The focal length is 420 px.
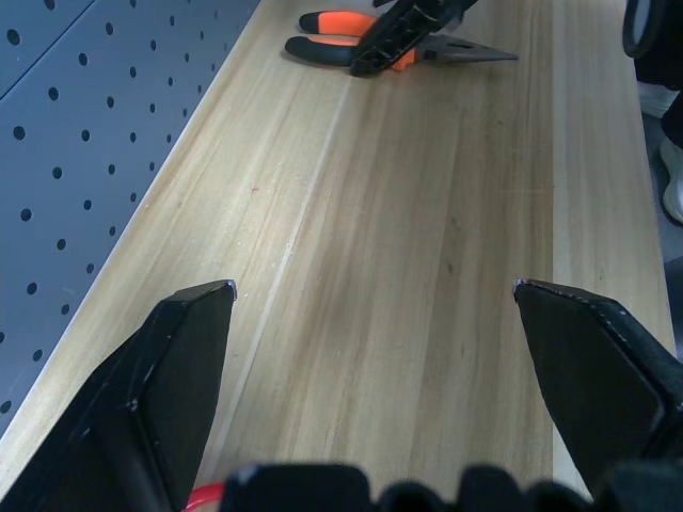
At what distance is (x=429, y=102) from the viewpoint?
297 mm

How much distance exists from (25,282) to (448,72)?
0.963 feet

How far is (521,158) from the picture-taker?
10.65 inches

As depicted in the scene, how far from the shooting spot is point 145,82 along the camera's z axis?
0.782 ft

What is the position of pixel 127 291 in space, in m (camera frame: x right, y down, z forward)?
(-0.121, 0.019, 0.239)

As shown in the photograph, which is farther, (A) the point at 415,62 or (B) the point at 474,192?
(A) the point at 415,62

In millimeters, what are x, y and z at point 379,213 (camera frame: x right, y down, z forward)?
(24, -27, 257)

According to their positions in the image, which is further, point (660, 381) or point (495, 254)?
point (495, 254)

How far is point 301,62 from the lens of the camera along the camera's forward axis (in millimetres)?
324

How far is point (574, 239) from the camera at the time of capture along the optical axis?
23.9cm

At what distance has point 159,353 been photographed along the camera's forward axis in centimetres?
6.7

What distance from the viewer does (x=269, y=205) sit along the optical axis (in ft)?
0.865

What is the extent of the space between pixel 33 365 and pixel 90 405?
183mm

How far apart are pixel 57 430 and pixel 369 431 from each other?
16.5 cm

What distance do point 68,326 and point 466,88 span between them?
0.297 m

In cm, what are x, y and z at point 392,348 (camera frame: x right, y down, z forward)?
(2.7, 4.7, 22.0)

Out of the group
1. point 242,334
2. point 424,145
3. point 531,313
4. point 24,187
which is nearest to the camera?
point 531,313

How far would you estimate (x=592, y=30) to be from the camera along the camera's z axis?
32.4 centimetres

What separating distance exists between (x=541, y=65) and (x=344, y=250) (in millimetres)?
210

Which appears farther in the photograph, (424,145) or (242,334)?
(424,145)

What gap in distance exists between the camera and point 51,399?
211 millimetres

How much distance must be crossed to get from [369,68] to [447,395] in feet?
0.751

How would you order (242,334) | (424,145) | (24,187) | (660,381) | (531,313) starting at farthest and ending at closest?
(424,145) → (242,334) → (24,187) → (531,313) → (660,381)
